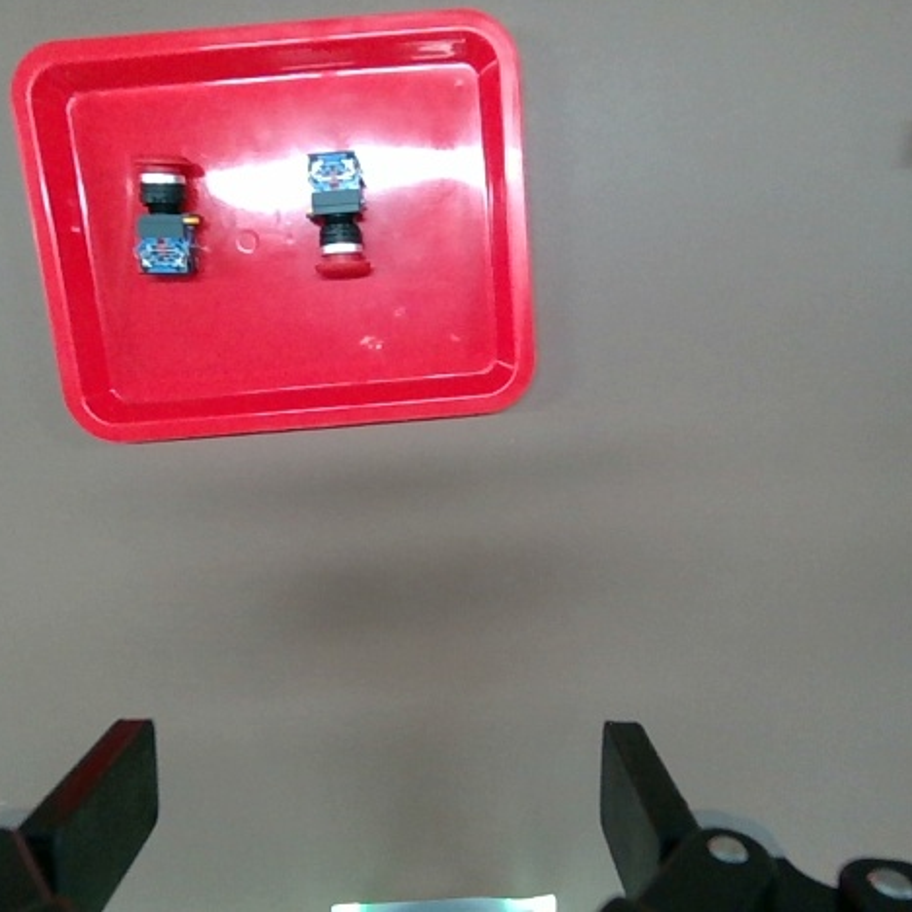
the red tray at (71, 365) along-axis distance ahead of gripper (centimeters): 36.5
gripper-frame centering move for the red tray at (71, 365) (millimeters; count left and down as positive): [238, -91]
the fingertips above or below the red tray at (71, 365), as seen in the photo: below
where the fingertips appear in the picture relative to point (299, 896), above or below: above
